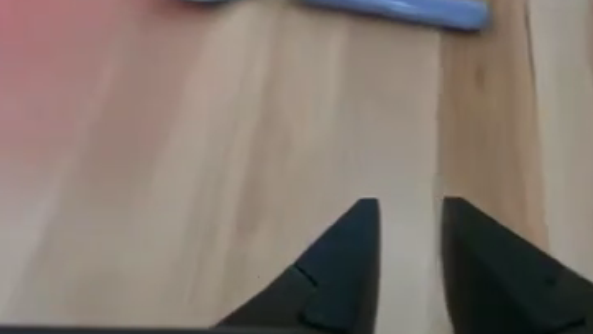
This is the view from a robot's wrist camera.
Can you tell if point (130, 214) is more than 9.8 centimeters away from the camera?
Yes
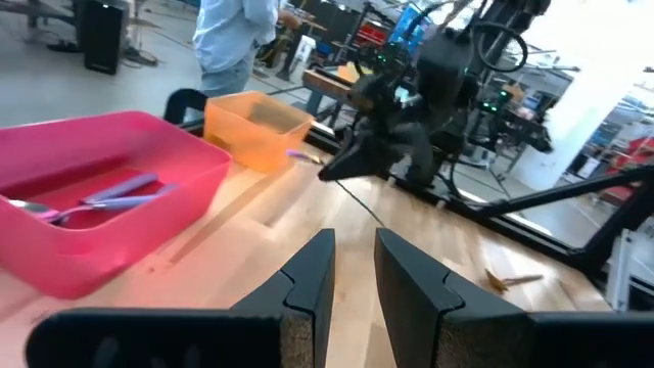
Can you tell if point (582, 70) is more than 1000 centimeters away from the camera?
No
